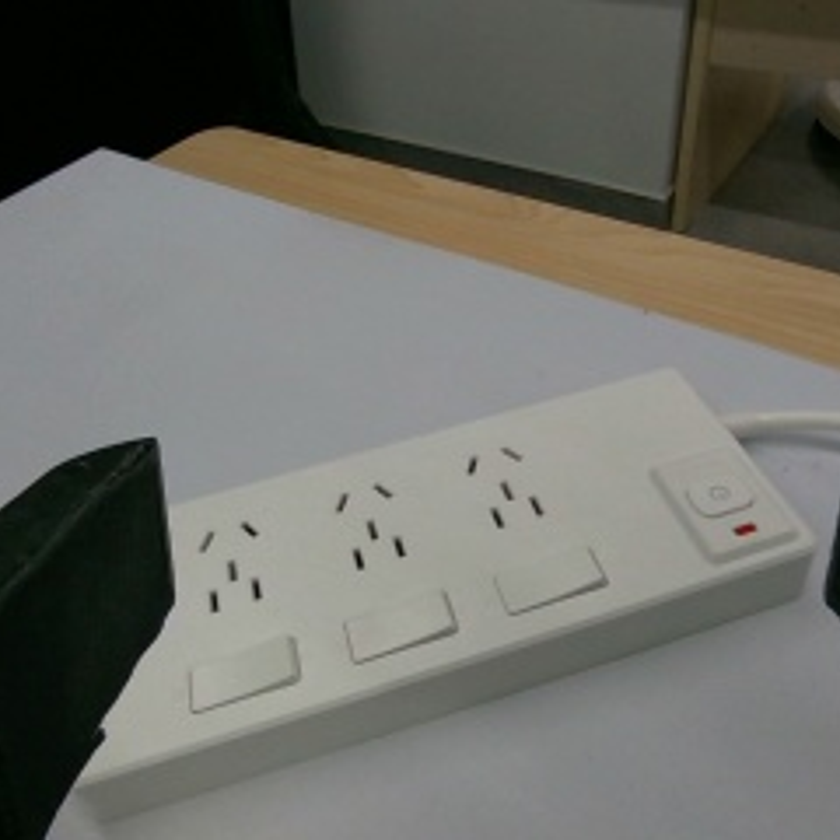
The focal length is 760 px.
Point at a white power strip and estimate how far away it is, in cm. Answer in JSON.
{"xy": [453, 568], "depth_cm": 22.1}
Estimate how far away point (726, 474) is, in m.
0.233
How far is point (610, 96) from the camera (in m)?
1.350
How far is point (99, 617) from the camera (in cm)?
7.7
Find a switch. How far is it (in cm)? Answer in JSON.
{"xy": [260, 670], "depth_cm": 20.4}
